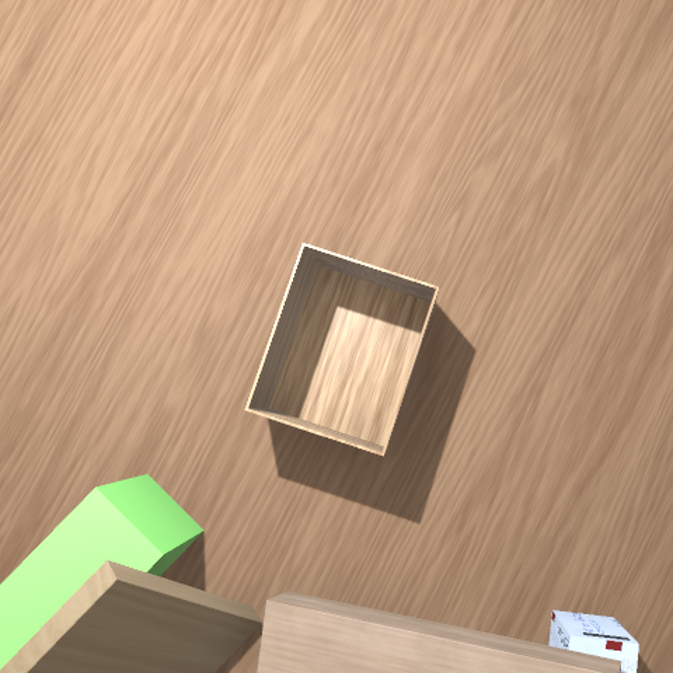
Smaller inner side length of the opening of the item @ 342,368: 0.094 m
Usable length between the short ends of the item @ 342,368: 0.116 m
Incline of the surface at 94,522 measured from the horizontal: 0°
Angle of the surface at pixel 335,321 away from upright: 90°
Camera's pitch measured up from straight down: 8°
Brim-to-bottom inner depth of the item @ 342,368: 0.074 m
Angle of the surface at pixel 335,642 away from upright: 72°
